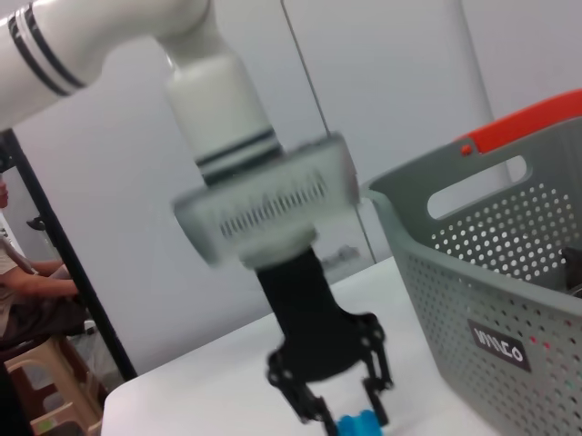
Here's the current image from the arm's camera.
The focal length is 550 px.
The distance between the lens and pixel (22, 264) is 2.17 metres.
The distance from the camera to the blue block at (362, 421) is 0.44 metres.
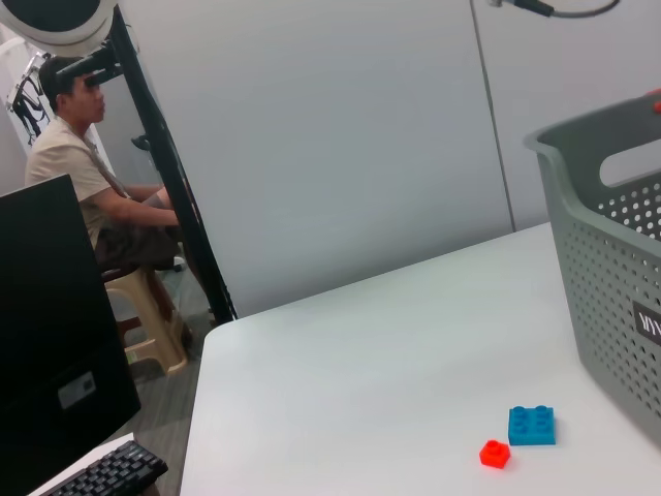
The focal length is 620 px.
The distance between the lens and the seated person at (88, 176) is 2.14 metres.
The distance from the camera to the red block at (495, 453) is 0.43 metres.
